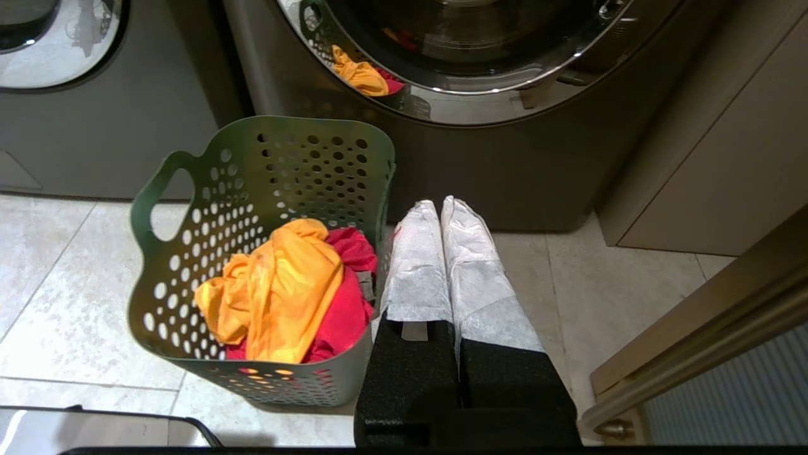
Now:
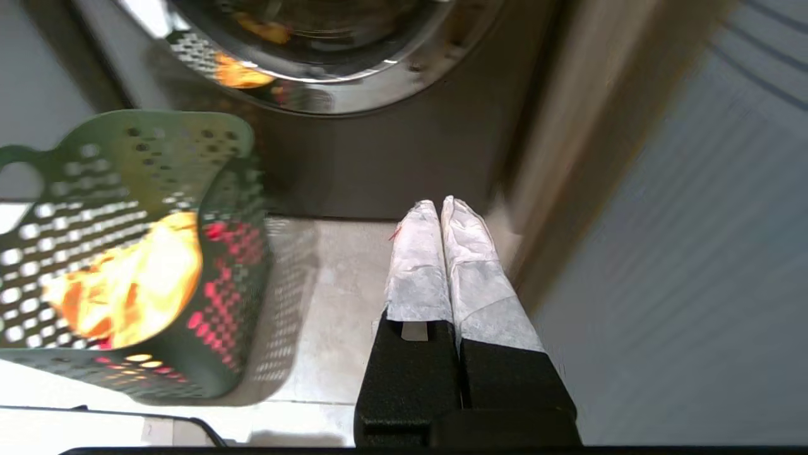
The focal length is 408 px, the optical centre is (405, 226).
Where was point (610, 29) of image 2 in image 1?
[774, 49]
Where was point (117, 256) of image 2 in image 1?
[248, 262]
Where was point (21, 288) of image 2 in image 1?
[179, 294]
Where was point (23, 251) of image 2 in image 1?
[182, 257]
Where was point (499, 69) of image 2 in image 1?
[642, 86]
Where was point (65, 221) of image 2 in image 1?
[208, 226]
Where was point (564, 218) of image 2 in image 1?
[784, 247]
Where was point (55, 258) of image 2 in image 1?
[201, 263]
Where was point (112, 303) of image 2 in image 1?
[252, 310]
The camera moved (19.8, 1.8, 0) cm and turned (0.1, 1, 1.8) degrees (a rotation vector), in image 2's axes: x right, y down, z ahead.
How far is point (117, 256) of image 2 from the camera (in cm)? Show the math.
Match in image 1: (248, 262)
Lens distortion: small
With the camera's turn undone = (248, 262) rotated by (-0.1, -1, -1.8) degrees = (241, 268)
Parallax in x = 241 - 117 = 124 px
Pixels from centre = 241 - 405 = -164 px
Depth = (focal length * move right - pixels from centre * move ahead) / parallax = (408 * 19.8 - (-164) * 0) / 124 = (8078.4 - 0) / 124 = 8078.4 / 124 = 65.1 cm
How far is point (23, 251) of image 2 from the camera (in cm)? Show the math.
Match in image 1: (182, 257)
Lens distortion: small
With the camera's turn undone = (182, 257) rotated by (-0.1, -1, -1.8) degrees = (174, 265)
Parallax in x = 174 - 23 = 151 px
Pixels from centre = 174 - 405 = -231 px
Depth = (focal length * move right - pixels from centre * move ahead) / parallax = (408 * 19.8 - (-231) * 0) / 151 = (8078.4 - 0) / 151 = 8078.4 / 151 = 53.5 cm
